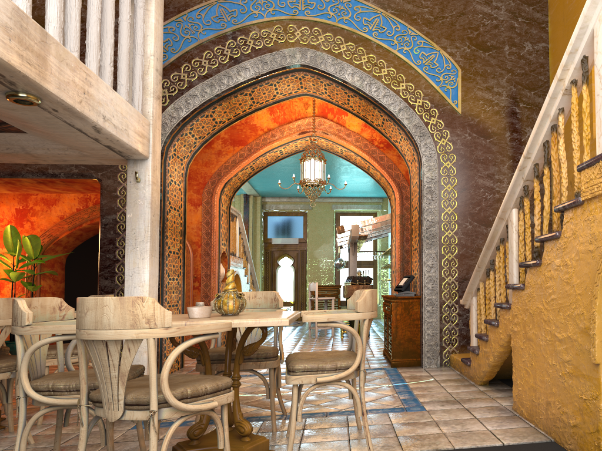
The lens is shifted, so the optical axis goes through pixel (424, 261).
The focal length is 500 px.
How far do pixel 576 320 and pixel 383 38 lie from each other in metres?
5.71

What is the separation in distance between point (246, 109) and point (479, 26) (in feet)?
12.6

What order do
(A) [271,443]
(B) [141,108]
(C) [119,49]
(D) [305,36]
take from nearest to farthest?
(A) [271,443], (C) [119,49], (B) [141,108], (D) [305,36]

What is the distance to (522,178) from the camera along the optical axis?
4577 millimetres

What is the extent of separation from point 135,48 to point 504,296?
430 cm

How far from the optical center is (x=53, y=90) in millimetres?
3209

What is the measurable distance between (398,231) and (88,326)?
319 inches

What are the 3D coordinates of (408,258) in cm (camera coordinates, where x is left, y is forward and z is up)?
(27, 1055, 6)

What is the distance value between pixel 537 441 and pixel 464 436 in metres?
0.55

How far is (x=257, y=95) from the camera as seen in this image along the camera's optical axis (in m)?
7.60

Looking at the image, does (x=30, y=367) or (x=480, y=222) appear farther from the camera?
(x=480, y=222)

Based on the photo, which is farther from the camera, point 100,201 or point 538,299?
point 100,201

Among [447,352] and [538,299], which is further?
[447,352]

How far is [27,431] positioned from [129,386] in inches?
29.0

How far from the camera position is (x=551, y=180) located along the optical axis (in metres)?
7.75

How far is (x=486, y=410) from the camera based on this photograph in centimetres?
470

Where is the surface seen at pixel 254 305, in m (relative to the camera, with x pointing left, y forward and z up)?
(1.59, 4.80, -0.42)

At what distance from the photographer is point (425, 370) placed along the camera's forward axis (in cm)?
705

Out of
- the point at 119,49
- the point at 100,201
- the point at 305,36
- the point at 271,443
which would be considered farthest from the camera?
the point at 305,36

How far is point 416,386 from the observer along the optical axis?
5931 mm

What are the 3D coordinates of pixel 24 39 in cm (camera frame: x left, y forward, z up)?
(233, 291, 130)

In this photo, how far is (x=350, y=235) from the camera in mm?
12790

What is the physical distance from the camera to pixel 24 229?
942 cm
